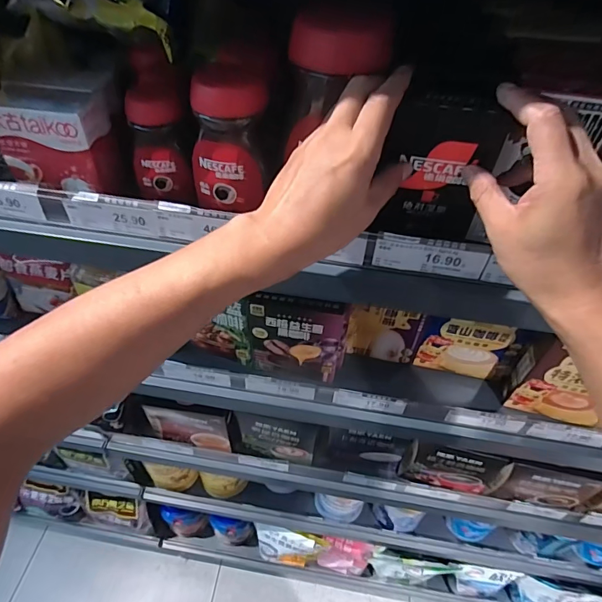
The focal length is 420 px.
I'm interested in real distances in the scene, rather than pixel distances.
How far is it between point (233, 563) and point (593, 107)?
1445 millimetres

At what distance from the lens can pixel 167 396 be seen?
2.407ft

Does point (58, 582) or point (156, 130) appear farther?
point (58, 582)

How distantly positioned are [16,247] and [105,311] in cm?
42.7

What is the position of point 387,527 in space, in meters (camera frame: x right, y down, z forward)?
(0.208, 0.542, 1.012)

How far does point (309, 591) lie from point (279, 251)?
1.365 metres

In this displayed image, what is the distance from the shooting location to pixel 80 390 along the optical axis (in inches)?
10.75

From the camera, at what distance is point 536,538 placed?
3.171 feet

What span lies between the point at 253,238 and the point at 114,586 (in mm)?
1494

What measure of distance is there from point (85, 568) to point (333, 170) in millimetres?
1572

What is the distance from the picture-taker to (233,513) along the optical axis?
106.5cm

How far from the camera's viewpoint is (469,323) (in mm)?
569

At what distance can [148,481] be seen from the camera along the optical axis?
1046 mm

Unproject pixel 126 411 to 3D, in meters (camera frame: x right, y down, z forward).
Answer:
(-0.344, 0.219, 0.832)

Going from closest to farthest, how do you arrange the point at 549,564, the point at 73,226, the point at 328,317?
the point at 73,226 → the point at 328,317 → the point at 549,564

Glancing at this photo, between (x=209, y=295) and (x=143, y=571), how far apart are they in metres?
1.440

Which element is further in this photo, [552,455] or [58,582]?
[58,582]

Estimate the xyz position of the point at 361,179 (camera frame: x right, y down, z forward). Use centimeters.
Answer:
(4.0, -8.2, 28.4)

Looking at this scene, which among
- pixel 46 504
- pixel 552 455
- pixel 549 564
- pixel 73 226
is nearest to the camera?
pixel 73 226

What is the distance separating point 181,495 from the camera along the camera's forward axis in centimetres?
106.5

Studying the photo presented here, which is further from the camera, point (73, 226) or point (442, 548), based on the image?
point (442, 548)

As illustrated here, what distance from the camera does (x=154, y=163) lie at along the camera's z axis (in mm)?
413

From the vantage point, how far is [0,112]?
0.383m
